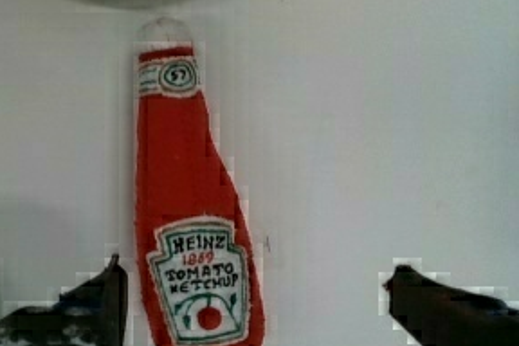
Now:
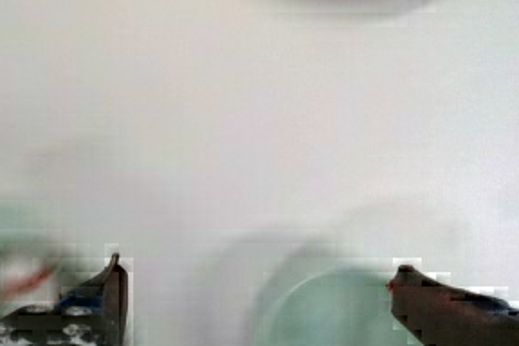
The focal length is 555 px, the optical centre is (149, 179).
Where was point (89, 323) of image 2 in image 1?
on the gripper
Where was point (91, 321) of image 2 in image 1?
on the gripper
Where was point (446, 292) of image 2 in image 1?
on the gripper
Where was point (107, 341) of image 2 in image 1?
on the gripper
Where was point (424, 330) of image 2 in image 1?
on the gripper
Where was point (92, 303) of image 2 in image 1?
on the gripper
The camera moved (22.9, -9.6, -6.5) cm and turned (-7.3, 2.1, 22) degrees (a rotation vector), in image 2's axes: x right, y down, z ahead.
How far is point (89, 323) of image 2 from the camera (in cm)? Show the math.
Same point in image 1: it moves with the camera, so can't triangulate
Depth by eye: about 11.8 cm
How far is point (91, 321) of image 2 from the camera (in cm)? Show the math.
Same point in image 1: it moves with the camera, so can't triangulate
Depth by eye: about 11.8 cm
